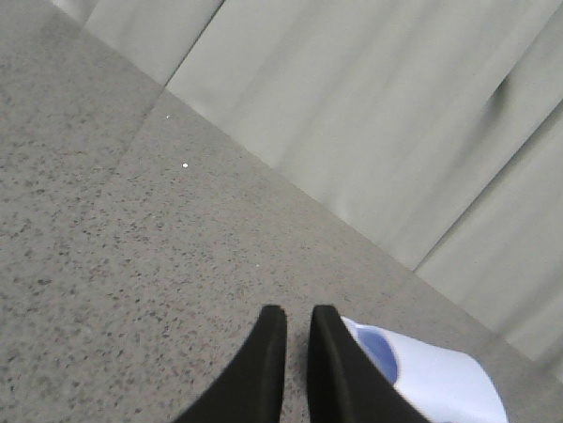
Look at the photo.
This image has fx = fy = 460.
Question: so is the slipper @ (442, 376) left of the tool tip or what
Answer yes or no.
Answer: No

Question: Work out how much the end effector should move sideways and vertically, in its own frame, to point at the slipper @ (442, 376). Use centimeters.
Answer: It's 9cm right and 13cm down in the gripper's frame.

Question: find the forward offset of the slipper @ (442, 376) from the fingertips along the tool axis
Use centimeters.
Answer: About 14cm, forward only.

